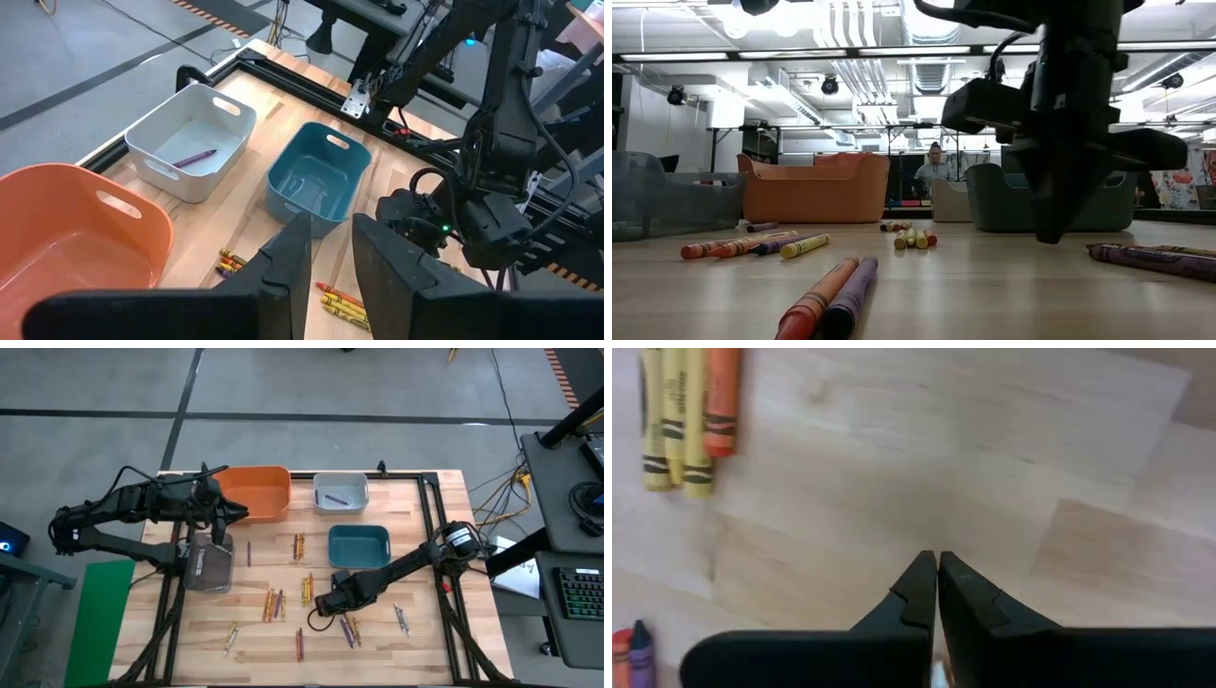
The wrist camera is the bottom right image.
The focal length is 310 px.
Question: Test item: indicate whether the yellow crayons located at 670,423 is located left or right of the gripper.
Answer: left

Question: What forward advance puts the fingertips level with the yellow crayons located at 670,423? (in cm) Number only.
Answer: 1.9

